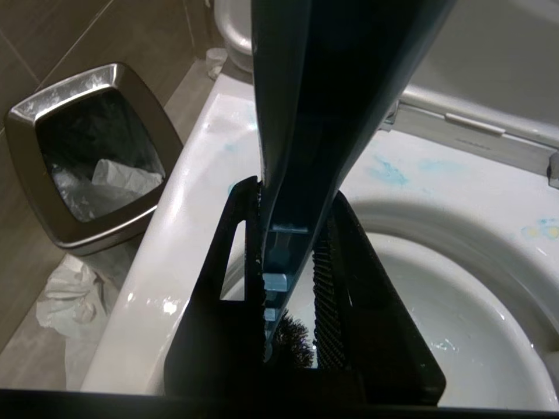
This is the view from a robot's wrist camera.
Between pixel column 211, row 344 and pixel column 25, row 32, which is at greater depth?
Pixel column 25, row 32
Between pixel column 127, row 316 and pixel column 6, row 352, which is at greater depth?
Pixel column 6, row 352
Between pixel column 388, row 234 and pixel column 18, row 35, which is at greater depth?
Pixel column 18, row 35
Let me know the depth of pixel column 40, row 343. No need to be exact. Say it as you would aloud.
Six hundred twelve millimetres
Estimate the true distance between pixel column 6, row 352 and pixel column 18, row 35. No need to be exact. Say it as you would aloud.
Five hundred thirteen millimetres
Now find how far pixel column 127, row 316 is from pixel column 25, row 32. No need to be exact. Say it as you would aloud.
Four hundred ten millimetres
